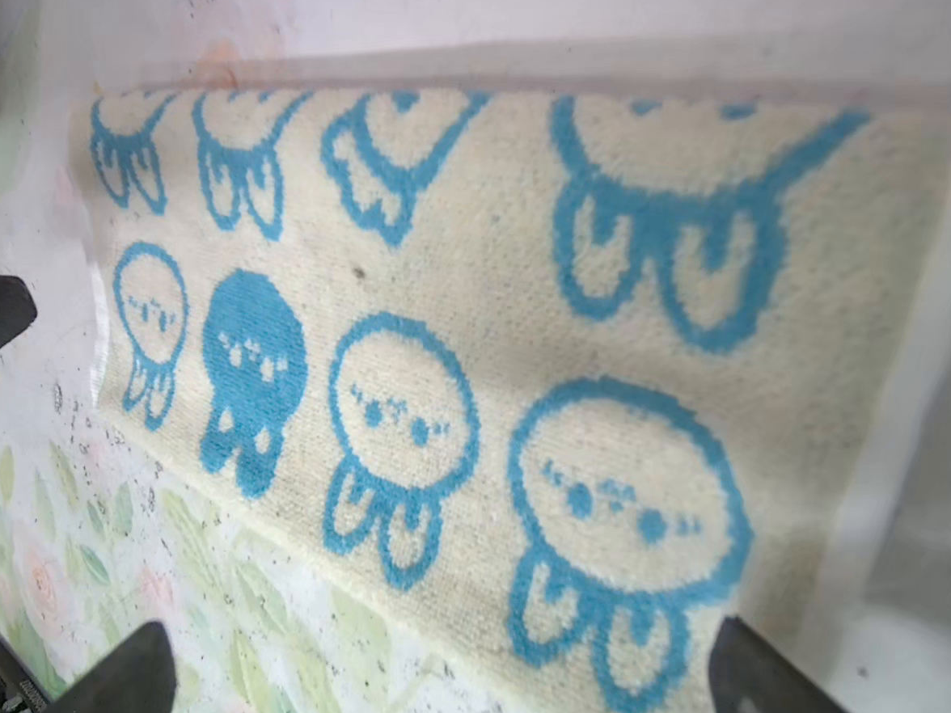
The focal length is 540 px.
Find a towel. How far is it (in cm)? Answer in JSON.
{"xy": [500, 338], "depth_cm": 12.0}
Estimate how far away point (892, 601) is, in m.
0.10
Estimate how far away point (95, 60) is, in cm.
22.9
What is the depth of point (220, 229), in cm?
17.0
